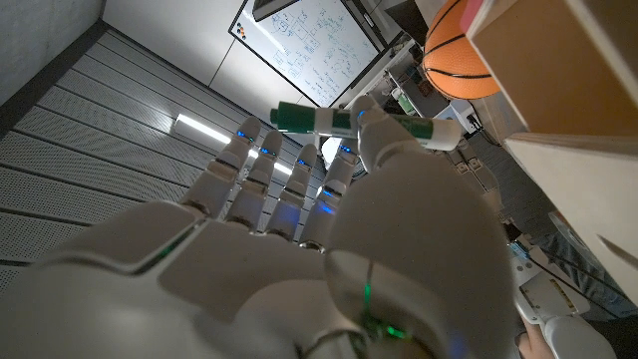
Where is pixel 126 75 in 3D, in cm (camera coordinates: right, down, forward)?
(-144.7, -77.6, 169.4)

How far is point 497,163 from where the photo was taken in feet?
6.195

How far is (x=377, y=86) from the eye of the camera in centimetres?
241.9

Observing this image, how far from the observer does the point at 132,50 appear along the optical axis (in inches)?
73.13

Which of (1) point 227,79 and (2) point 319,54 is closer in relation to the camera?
(2) point 319,54

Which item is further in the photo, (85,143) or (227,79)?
(227,79)

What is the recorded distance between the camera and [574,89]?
143 mm

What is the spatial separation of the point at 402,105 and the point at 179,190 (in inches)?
79.56

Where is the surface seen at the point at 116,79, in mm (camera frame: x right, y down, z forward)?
(-1453, -713, 1616)

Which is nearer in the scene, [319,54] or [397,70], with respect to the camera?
[319,54]

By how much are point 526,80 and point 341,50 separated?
7.202 feet

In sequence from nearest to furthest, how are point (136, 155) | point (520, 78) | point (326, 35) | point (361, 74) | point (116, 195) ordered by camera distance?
point (520, 78) → point (116, 195) → point (136, 155) → point (326, 35) → point (361, 74)

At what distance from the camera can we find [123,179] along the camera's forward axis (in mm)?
1322

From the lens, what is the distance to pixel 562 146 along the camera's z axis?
11.7cm

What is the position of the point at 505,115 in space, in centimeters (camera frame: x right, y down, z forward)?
(46.8, -15.8, 54.1)

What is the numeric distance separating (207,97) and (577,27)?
2.549 meters

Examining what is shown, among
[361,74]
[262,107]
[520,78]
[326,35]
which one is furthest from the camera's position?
[262,107]

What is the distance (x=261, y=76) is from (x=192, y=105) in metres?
0.740

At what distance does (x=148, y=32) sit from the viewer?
1898 millimetres

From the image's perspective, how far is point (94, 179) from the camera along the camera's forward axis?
1219 millimetres

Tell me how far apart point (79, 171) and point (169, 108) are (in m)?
0.831

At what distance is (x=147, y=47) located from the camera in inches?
77.28

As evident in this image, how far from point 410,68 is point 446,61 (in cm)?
251.6
